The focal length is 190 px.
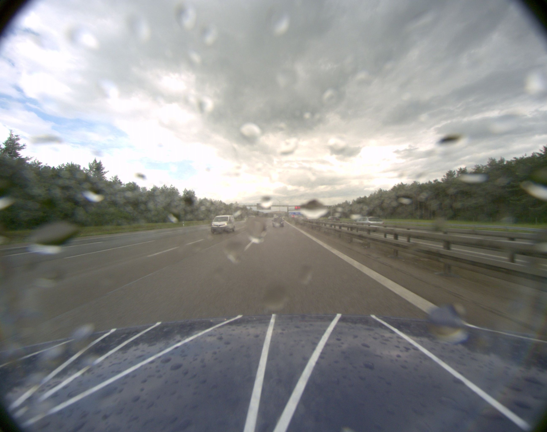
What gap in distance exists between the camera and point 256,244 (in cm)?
1158

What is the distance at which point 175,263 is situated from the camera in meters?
7.26

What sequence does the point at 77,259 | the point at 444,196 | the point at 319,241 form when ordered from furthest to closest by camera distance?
the point at 444,196, the point at 319,241, the point at 77,259

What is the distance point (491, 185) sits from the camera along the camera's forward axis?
40.9m

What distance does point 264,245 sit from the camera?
11.1 metres

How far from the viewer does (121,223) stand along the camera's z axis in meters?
34.0

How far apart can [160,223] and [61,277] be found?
41513mm

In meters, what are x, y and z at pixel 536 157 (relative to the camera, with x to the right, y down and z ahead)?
(48.47, -11.15, 35.59)

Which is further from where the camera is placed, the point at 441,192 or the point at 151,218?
the point at 441,192

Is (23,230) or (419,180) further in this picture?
(419,180)

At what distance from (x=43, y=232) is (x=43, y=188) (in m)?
8.30

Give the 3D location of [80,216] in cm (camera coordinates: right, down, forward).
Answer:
(-2858, -18, 2829)

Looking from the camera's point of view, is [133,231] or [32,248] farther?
[133,231]

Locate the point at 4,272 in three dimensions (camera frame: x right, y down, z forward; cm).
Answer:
(-936, 187, 667)

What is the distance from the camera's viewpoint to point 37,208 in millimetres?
22711

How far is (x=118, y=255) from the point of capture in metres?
9.10

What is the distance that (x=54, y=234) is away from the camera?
21.5 metres

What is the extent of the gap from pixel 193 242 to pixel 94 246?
6340 mm

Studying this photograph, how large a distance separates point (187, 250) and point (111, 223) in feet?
105

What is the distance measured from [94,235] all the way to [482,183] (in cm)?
7487

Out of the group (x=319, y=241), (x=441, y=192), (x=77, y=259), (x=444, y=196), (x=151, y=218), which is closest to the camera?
(x=77, y=259)

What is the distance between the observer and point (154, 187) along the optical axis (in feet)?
215

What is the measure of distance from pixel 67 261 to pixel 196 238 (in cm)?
811
